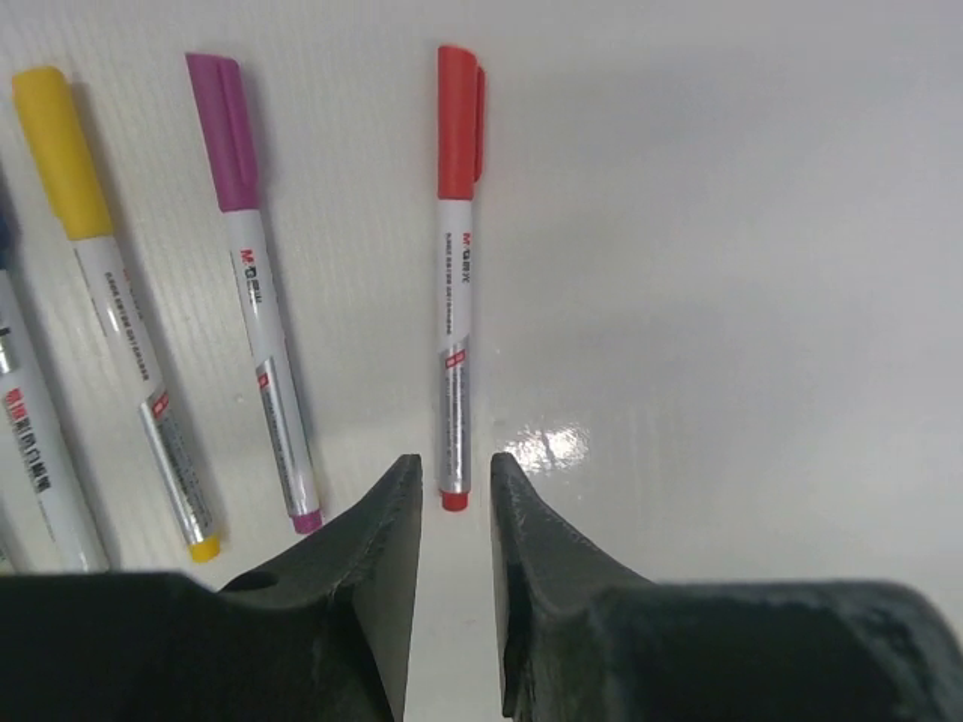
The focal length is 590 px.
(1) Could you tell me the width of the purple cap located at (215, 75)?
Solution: Approx. 1.2 centimetres
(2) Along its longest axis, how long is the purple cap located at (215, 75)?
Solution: Approx. 3.9 centimetres
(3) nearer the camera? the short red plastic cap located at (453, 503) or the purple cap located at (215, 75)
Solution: The purple cap
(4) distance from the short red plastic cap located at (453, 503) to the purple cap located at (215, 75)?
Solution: Approx. 14.2 centimetres
